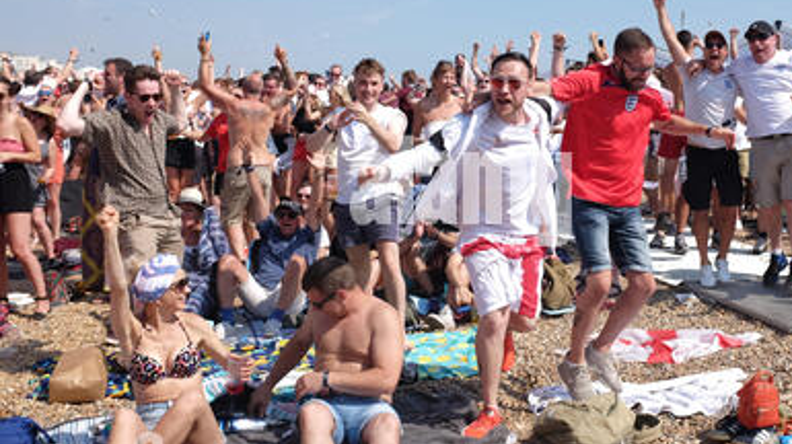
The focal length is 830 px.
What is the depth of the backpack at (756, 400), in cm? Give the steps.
Edge pixels: (759, 370), (758, 429)
Physical span ≈ 29.8 cm
Span in the image = sqrt((759 - 758)^2 + (429 - 370)^2) = 59 px
Distance = focal length * physical span / span in the image = 830 * 29.8 / 59 = 419.2 cm
